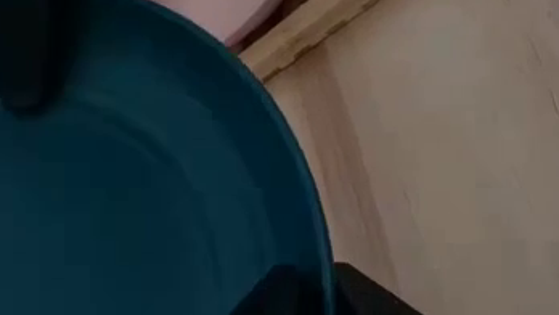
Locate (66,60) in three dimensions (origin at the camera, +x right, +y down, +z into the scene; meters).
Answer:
(-0.063, -0.028, 0.155)

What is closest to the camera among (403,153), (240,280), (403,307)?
(403,307)

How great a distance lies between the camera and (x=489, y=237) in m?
0.229

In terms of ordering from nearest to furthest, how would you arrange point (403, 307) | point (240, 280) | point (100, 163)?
1. point (403, 307)
2. point (240, 280)
3. point (100, 163)

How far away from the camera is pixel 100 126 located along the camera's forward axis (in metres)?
0.152

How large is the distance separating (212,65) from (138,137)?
3.4cm

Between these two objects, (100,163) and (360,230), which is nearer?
(100,163)

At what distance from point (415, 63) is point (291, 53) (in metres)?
0.087

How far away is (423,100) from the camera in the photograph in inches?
10.68

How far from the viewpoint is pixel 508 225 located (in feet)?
0.737

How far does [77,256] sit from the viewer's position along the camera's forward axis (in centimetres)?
14.3

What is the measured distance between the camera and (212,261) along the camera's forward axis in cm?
13.5

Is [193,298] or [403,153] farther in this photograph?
[403,153]

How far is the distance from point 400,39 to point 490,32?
1.97 inches

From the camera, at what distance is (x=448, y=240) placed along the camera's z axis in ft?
0.791

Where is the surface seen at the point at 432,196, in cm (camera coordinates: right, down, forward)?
(7.4, 1.9, 25.2)

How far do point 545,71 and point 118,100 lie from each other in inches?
7.28

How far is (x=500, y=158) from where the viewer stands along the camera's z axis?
0.775ft

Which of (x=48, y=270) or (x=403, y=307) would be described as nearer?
(x=403, y=307)

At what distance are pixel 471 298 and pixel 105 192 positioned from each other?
0.539 ft

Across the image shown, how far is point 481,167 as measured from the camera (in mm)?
241

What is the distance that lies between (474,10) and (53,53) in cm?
20.3

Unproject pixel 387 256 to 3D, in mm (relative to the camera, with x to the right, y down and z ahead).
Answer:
(54, 50, 259)
